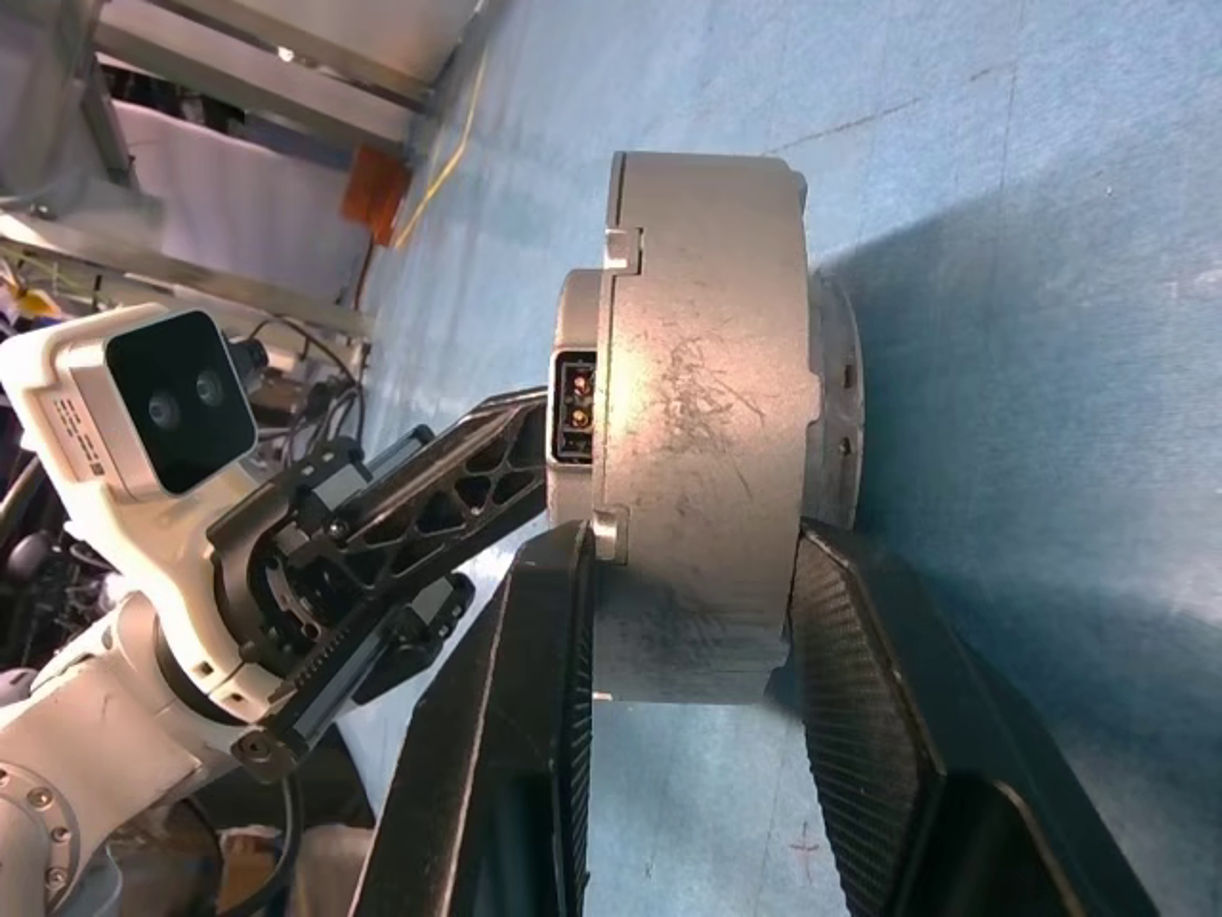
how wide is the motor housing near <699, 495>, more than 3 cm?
Yes.
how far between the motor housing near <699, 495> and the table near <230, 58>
104.2 cm.
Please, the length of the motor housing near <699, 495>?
7.8 cm.
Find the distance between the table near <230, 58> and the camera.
88.9 cm.
